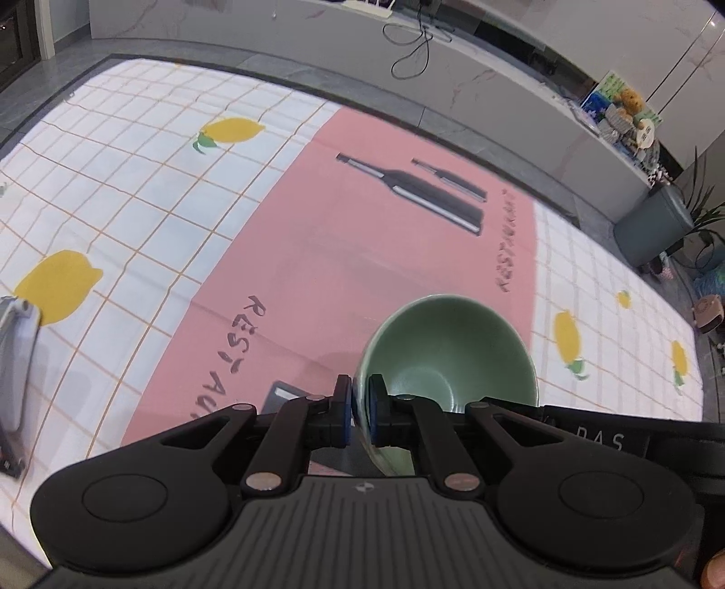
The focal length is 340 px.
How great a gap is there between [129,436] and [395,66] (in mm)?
1363

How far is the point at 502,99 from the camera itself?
106.3cm

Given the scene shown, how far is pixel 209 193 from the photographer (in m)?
0.272

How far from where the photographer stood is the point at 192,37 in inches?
41.09

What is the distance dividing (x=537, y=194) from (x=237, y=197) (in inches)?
48.66

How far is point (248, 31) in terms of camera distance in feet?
3.331

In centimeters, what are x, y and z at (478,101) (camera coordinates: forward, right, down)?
(110.4, 45.1, -79.5)

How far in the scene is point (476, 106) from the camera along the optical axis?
1128mm

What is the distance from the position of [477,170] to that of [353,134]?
16.5 centimetres

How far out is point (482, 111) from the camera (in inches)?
44.74

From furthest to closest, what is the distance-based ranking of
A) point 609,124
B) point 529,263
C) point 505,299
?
point 609,124, point 529,263, point 505,299

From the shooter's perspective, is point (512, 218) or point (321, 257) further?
point (512, 218)

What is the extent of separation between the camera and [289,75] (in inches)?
42.17

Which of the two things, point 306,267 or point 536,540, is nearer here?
point 536,540

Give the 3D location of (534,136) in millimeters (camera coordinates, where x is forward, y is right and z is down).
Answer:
(1143, 701, -687)

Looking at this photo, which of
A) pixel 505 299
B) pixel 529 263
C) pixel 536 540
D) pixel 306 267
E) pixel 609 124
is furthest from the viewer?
pixel 609 124

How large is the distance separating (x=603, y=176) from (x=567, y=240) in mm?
1181

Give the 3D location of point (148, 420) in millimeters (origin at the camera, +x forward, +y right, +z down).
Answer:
(184, -144, 78)

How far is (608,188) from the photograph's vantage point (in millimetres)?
1180

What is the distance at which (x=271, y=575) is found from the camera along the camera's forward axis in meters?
0.036

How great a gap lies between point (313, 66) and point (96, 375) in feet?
4.586

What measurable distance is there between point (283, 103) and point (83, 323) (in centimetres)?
32.9

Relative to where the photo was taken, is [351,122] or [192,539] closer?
[192,539]
